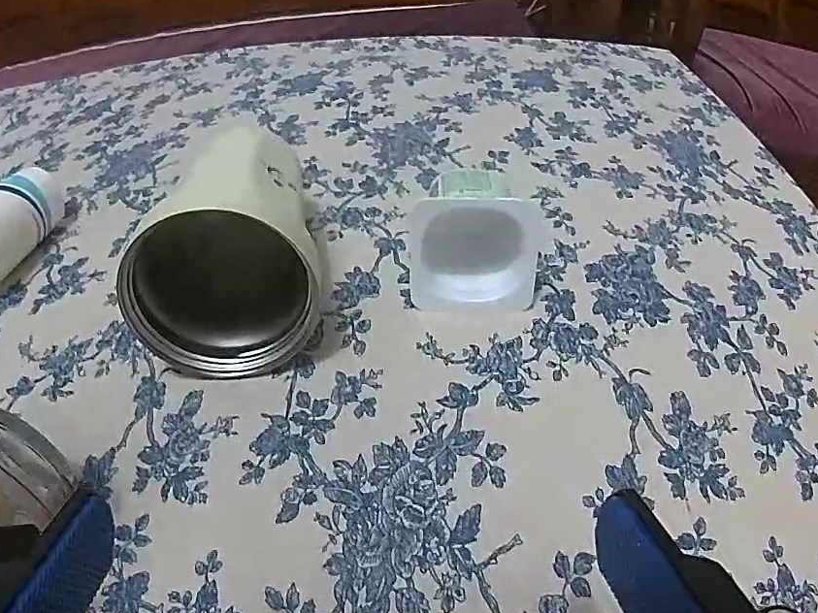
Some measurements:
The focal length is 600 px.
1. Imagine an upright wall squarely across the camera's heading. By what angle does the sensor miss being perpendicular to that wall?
48°
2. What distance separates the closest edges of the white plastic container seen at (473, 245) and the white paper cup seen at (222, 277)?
44 mm
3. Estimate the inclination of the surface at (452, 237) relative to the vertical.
7°
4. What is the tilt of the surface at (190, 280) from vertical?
21°
